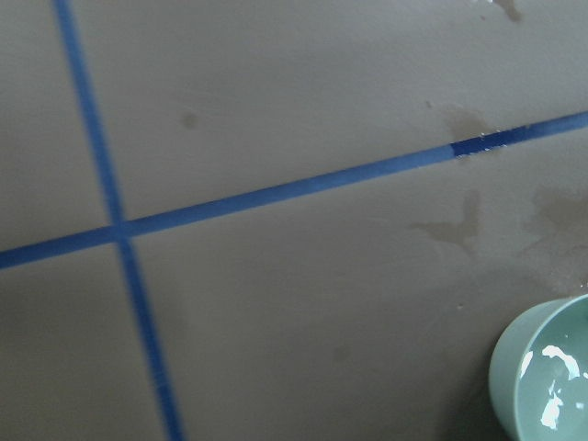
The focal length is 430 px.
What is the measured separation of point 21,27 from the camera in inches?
10.33

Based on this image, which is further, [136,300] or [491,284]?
[491,284]

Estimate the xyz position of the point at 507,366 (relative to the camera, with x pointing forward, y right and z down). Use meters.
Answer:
(0.263, 0.131, 0.088)

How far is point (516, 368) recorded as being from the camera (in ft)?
0.830

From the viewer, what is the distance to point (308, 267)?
0.274m

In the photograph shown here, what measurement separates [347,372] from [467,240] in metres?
0.117

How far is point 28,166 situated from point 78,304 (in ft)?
0.293

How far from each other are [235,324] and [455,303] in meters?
0.144

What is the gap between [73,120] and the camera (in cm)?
26.3

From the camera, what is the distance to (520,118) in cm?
29.0

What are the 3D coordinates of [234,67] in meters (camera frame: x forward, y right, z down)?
(0.273, -0.038, -0.099)

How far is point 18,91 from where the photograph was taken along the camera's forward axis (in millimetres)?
260

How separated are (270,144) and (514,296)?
190 mm

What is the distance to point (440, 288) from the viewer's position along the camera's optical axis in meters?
0.281

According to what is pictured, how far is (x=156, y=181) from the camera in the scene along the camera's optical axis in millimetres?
267

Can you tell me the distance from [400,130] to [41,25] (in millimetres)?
236

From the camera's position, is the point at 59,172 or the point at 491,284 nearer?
the point at 59,172

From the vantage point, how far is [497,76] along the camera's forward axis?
28.9 centimetres

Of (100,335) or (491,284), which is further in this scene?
(491,284)

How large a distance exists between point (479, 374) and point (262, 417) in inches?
5.65

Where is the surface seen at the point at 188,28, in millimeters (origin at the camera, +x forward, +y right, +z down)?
(271, -67, -123)
